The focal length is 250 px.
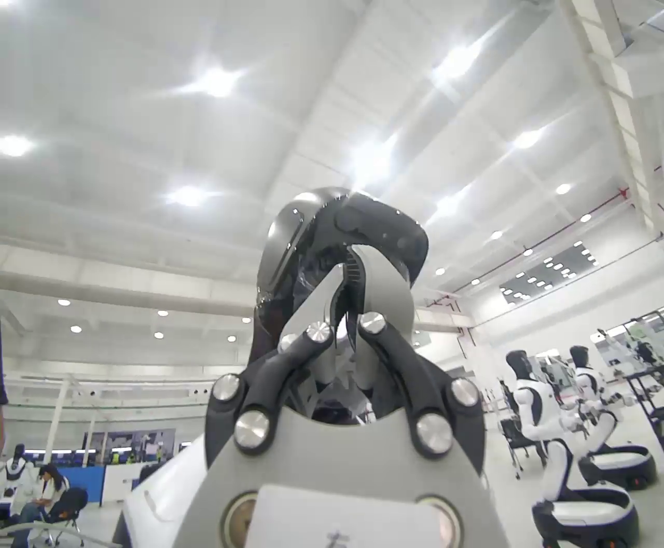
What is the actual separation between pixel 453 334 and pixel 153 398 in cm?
693.3

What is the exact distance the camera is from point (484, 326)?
597.4 centimetres

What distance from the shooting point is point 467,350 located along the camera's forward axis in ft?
19.055

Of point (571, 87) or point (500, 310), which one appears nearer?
point (571, 87)

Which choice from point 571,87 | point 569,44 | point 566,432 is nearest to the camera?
point 566,432

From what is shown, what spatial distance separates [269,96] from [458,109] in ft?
6.427

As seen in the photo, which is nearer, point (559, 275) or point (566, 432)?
point (566, 432)

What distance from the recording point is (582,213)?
14.491ft

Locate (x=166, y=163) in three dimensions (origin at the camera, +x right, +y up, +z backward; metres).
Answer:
(-1.931, 1.033, -2.518)

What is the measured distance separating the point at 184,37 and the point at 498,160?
11.808ft

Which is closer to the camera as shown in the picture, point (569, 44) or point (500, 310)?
point (569, 44)

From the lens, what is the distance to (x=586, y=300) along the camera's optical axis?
4.879 meters

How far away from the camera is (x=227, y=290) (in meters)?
4.395

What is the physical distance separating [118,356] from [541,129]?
8.170 meters

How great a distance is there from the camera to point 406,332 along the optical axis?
97mm

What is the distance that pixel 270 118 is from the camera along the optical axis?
2.393 m

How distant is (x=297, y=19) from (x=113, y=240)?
3.549 m

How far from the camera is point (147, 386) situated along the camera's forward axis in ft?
15.812

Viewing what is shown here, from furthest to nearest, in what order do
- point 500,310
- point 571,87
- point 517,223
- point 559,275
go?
1. point 500,310
2. point 559,275
3. point 517,223
4. point 571,87

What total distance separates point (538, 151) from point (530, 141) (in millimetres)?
278

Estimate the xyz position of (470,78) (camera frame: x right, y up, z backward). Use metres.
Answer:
(1.228, 1.802, -2.410)

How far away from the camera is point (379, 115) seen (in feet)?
8.469

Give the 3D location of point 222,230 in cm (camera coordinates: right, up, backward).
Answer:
(-172.6, 41.9, -342.7)
